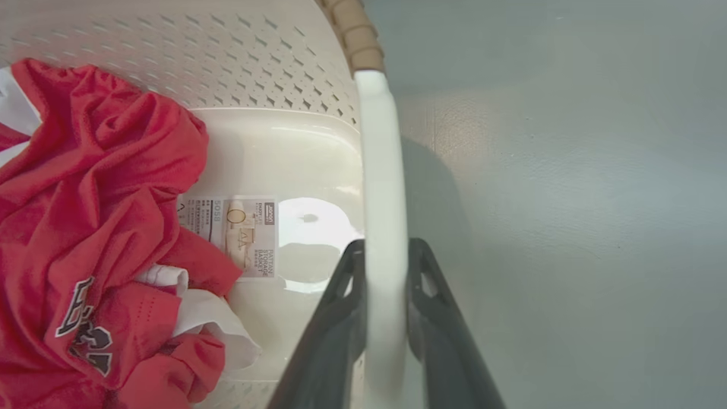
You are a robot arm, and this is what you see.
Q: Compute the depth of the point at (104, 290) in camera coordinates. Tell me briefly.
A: About 19.3 cm from the camera.
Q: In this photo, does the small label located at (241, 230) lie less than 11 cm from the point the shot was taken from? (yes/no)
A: no
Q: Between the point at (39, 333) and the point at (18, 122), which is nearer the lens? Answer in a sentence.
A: The point at (39, 333) is closer.
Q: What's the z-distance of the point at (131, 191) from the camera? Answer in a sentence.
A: The camera is 21.0 cm from the point at (131, 191).
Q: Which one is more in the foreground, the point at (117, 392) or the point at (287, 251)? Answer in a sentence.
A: The nearer one is the point at (117, 392).
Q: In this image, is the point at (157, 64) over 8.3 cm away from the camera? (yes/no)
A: yes
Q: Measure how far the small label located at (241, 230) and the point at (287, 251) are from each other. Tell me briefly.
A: Around 3.2 cm.
